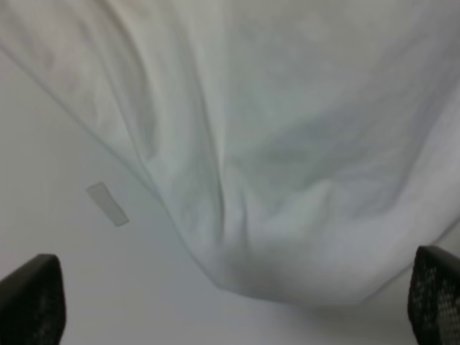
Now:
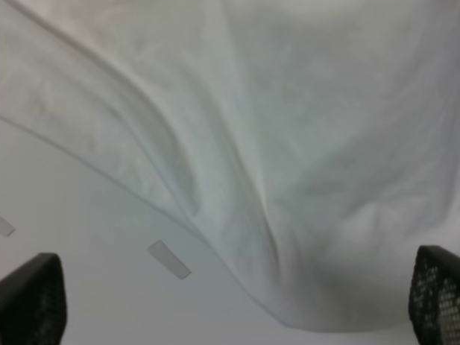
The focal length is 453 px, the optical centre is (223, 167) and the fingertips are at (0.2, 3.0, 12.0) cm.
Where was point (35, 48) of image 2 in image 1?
out of view
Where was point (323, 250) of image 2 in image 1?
[269, 218]
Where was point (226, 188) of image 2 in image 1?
[186, 137]
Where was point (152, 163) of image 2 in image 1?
[113, 96]
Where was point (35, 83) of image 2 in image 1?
out of view
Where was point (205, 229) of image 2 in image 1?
[156, 176]
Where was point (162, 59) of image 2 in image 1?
out of view
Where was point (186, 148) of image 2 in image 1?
[153, 87]
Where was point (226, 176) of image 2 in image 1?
[189, 124]
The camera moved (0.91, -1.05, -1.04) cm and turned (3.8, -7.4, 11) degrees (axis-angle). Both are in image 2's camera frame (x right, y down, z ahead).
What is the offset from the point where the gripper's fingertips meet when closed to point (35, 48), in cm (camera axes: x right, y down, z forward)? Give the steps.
In image 1: out of view, so can't triangulate
Estimated depth: about 24.4 cm
Right of the camera: about -10.0 cm
Down from the camera: about -6.3 cm
Offset = (right, down, depth) - fingertips = (-10.0, -6.3, 24.4) - (0.2, 3.0, 12.0) = (-10.2, -9.3, 12.4) cm
Between the fingers? no
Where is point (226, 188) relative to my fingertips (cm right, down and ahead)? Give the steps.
In image 1: (186, 137)
Lens distortion: small
Without the rotation = (186, 137) rotated by (-3.8, 7.4, -11) degrees = (242, 169)
Disparity in y = 169 - 188 = -19 px
Pixels from centre = 169 - 167 = 2 px
Depth = (focal length * move down - pixels from centre * move ahead) / disparity = (453 * (-1.05) - 2 * (-1.04)) / (-19) = (-475.65 - (-2.08)) / (-19) = -473.57 / (-19) = 24.9 cm
Right of the camera = (x - centre x) * depth / focal length = (226 - 223) * 24.9 / 453 = 0.2 cm
Down from the camera = (y - centre y) * depth / focal length = (188 - 167) * 24.9 / 453 = 1.2 cm
Offset = (right, down, depth) - fingertips = (0.2, 1.2, 24.9) - (0.2, 3.0, 12.0) = (0.0, -1.8, 12.9) cm
Between the fingers? no
